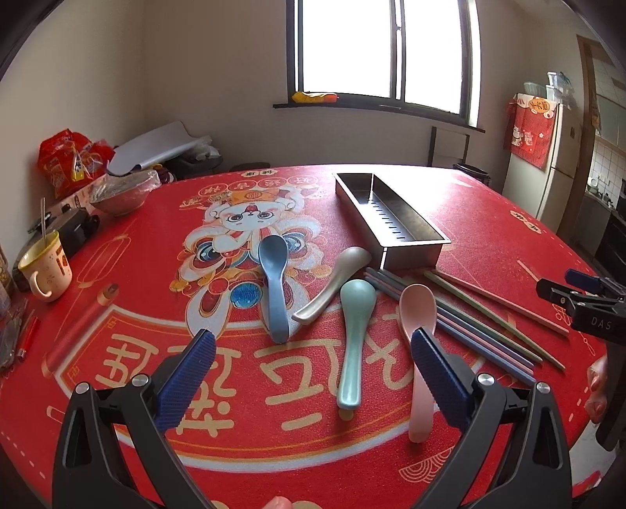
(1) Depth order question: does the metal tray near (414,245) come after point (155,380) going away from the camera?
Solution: yes
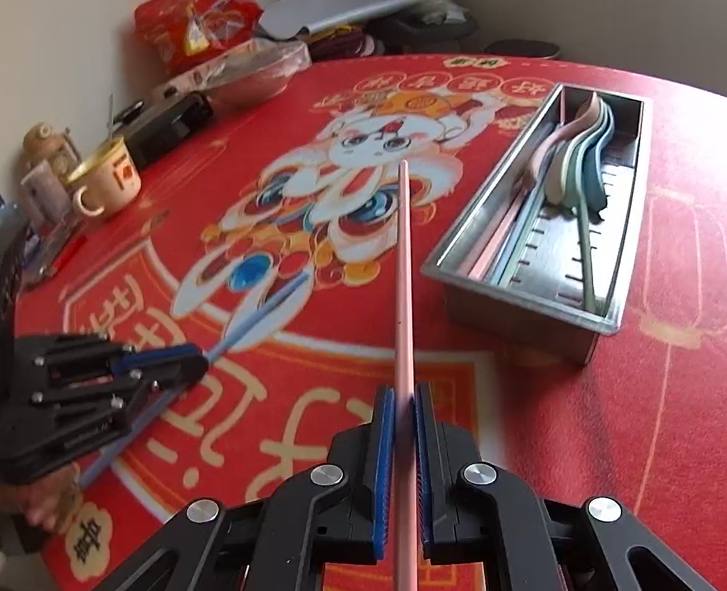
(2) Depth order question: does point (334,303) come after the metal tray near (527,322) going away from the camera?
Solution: yes
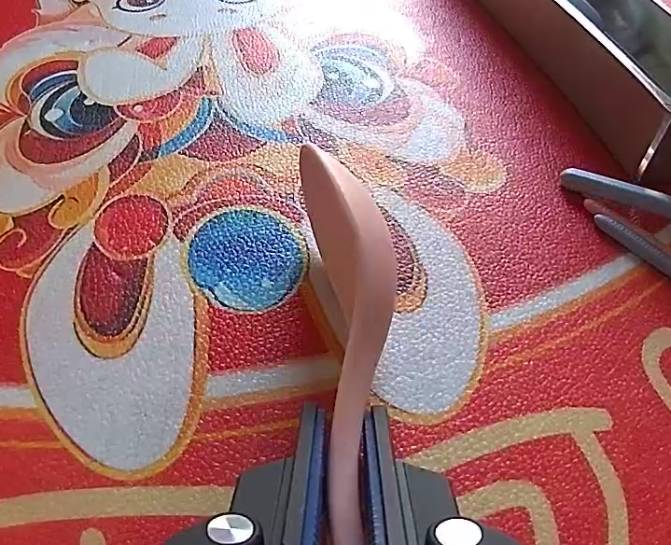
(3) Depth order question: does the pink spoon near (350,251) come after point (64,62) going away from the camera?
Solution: no
